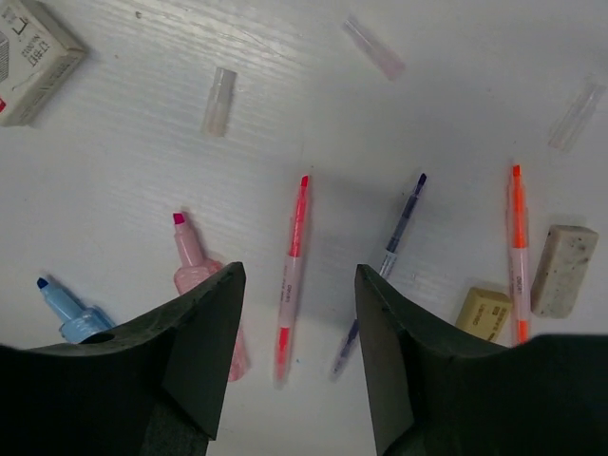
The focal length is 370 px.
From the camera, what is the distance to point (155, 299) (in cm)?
23.1

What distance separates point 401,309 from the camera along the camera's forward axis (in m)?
0.096

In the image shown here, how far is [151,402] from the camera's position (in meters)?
0.067

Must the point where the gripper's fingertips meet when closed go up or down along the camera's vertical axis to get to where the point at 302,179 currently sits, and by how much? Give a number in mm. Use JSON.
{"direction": "up", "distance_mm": 44}

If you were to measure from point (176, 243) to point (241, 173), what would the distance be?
5.5 centimetres

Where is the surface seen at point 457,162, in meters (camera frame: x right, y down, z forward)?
(0.076, -0.033, 0.194)

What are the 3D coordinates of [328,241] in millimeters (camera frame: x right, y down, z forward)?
(9, 9, 213)

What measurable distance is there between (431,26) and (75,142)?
19.0 cm

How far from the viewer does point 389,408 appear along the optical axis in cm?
8.2

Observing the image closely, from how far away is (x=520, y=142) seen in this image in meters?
0.189

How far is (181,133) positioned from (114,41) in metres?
0.052

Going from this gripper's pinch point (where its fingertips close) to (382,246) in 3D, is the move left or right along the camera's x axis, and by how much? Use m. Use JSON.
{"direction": "right", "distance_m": 0.046}

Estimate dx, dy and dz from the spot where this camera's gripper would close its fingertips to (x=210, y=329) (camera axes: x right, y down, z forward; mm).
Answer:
(-22, 10, -46)

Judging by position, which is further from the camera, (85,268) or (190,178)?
(85,268)

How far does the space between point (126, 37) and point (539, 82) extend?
20.1 cm

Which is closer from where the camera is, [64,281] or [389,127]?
[389,127]

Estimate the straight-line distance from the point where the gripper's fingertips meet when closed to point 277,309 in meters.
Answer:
0.089

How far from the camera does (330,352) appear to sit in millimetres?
241

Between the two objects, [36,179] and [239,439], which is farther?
[239,439]

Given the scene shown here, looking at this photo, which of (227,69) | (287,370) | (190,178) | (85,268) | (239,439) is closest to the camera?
(227,69)

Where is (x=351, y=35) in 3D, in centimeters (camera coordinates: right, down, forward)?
(1.8, -8.9, 17.4)

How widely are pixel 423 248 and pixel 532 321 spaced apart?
0.286 feet

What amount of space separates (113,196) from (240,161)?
0.076 metres

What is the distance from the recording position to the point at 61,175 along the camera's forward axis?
204 mm

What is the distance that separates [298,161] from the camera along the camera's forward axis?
0.197 meters

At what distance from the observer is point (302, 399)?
0.843ft

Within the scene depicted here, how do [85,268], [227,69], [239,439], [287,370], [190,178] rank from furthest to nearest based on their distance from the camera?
1. [239,439]
2. [287,370]
3. [85,268]
4. [190,178]
5. [227,69]
